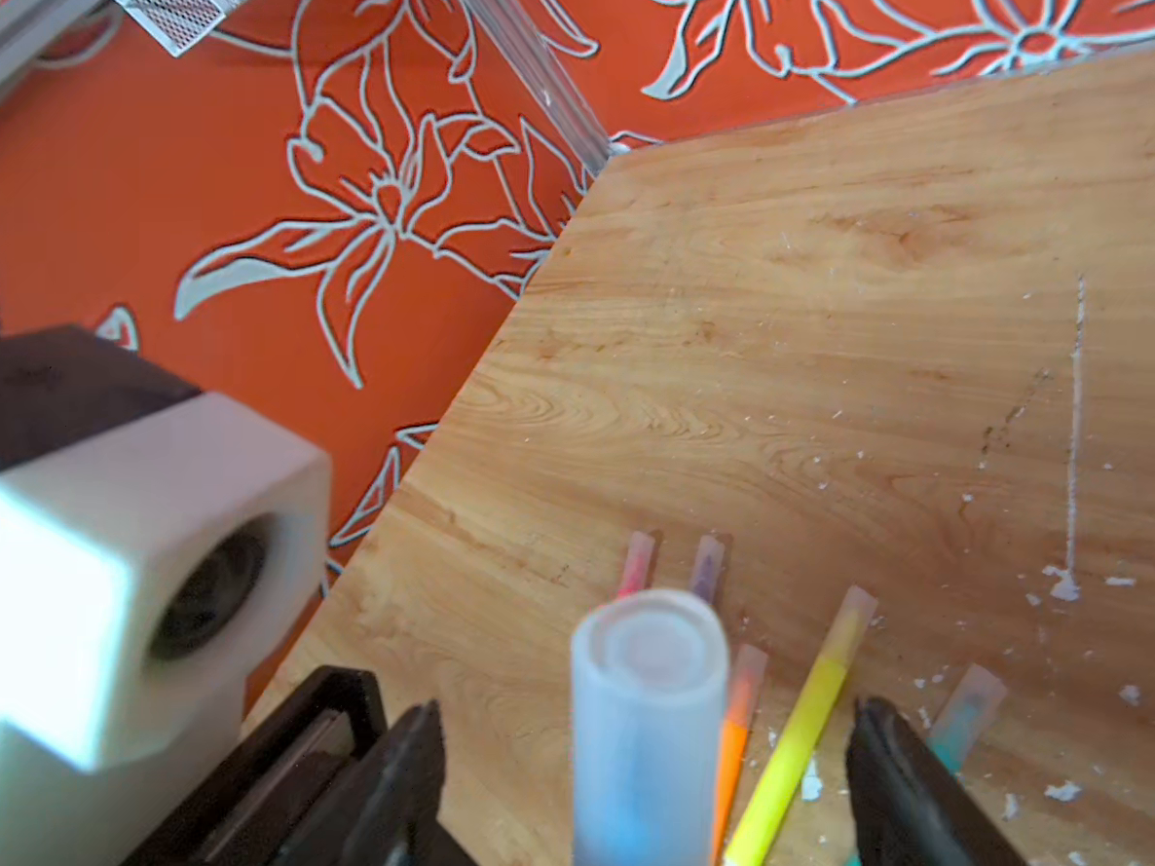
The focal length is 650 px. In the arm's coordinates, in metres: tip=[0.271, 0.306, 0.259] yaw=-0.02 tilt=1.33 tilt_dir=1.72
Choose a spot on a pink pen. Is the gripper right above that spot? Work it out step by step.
Pink pen: pixel (639, 564)
Going straight down, the gripper lands: below the image
Offset right in the image ≈ -0.163 m
Offset up in the image ≈ 0.193 m
Image right, in the arm's axes = (cos(yaw), sin(yaw)) = (cos(-0.02), sin(-0.02)) = (1.000, -0.020)
Image up, in the arm's axes = (-sin(yaw), cos(yaw)) = (0.020, 1.000)
Move = offset right × image right + offset up × image up = -0.163 × (1.000, -0.020) + 0.193 × (0.020, 1.000) = (-0.159, 0.196) m
New position = tip + move = (0.271, 0.306) + (-0.159, 0.196) = (0.112, 0.502) m
Length of the move = √((-0.159)² + 0.196²) = 0.252 m
Lined up (within 0.02 m)? 0.252 ≥ 0.02, so no
